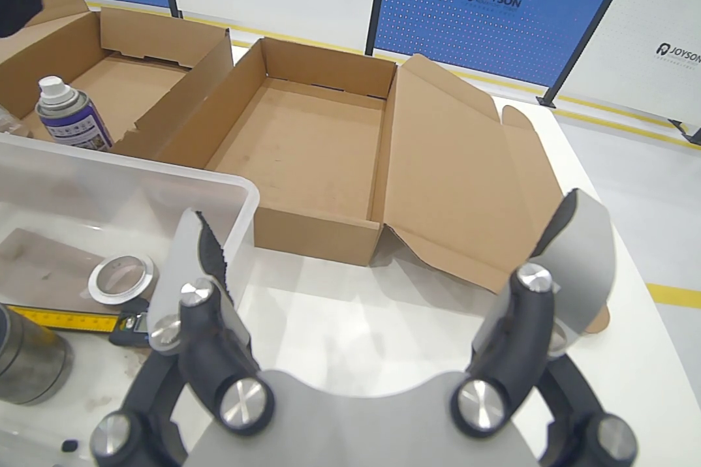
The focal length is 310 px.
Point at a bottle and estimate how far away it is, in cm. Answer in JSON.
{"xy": [69, 115], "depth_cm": 25.6}
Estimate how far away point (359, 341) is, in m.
0.264
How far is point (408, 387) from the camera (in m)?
0.246
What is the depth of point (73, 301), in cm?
24.1
